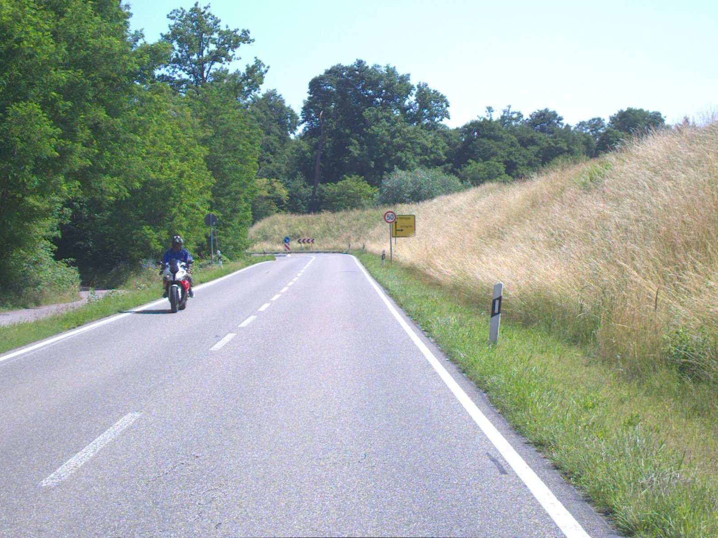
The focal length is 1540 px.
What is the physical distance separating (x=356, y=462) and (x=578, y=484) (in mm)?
1697

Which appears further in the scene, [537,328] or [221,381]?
[537,328]

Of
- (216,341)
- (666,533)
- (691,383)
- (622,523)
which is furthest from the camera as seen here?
(216,341)

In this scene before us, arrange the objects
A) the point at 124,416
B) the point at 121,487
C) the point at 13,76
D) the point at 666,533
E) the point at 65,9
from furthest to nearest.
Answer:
1. the point at 65,9
2. the point at 13,76
3. the point at 124,416
4. the point at 121,487
5. the point at 666,533

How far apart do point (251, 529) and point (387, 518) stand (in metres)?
0.85

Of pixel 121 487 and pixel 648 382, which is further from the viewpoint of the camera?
pixel 648 382

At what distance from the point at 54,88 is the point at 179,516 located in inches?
1563

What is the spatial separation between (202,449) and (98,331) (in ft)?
47.2

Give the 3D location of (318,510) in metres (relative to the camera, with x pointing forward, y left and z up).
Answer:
(8.68, 0.23, -1.36)

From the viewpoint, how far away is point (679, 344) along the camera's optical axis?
53.9ft

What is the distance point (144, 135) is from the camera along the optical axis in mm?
50674

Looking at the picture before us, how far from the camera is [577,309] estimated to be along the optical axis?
24363 millimetres

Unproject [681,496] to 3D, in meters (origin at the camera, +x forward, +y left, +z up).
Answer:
(8.20, -1.72, -1.20)

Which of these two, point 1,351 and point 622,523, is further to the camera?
point 1,351

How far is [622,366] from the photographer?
17.8m

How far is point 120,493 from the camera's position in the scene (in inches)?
363

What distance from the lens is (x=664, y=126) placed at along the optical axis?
146ft

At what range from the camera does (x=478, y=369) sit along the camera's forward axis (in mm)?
18022

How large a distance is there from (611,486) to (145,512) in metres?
2.76

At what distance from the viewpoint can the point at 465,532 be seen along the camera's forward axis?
8.03 meters

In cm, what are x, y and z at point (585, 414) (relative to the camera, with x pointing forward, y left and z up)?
(1204, -177, -113)

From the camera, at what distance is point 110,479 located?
9.73 m

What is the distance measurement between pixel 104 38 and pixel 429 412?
1493 inches
